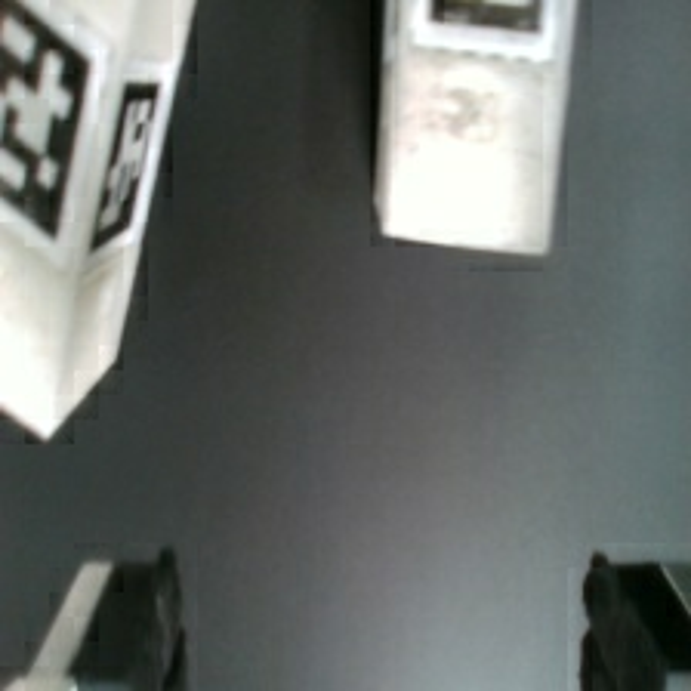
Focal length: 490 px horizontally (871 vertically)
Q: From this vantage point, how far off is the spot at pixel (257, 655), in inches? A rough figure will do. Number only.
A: 5
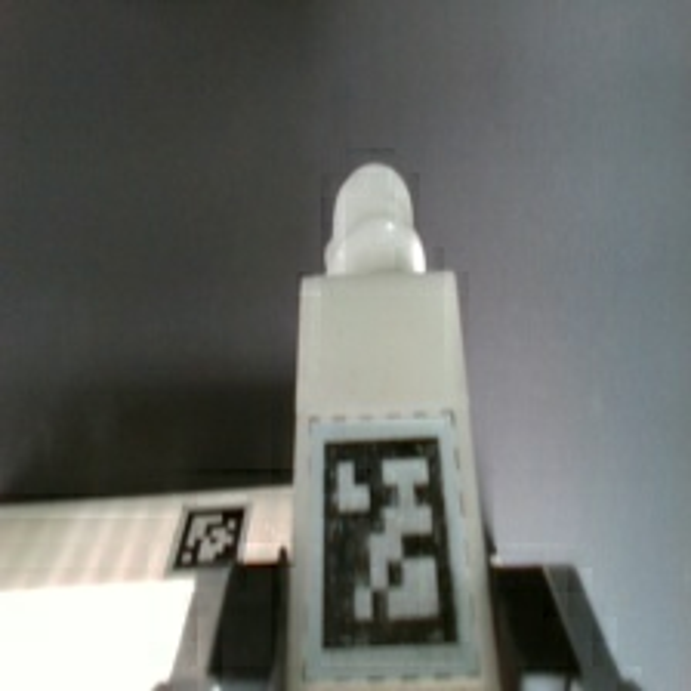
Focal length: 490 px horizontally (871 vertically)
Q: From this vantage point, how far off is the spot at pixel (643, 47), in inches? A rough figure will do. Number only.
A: 6
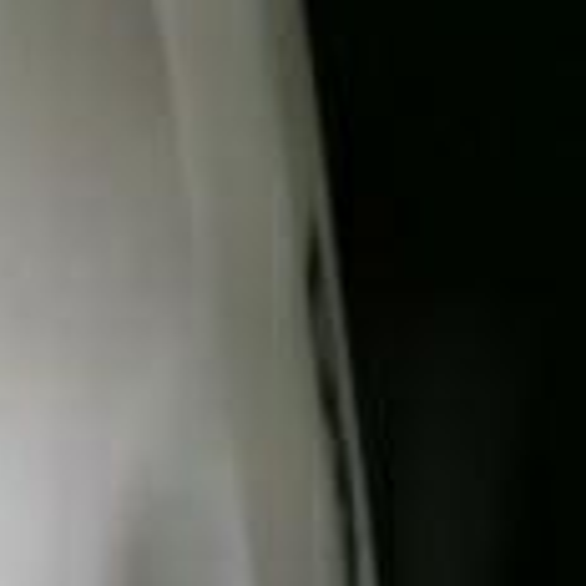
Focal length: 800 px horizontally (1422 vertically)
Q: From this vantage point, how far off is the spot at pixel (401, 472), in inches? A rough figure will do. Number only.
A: 3
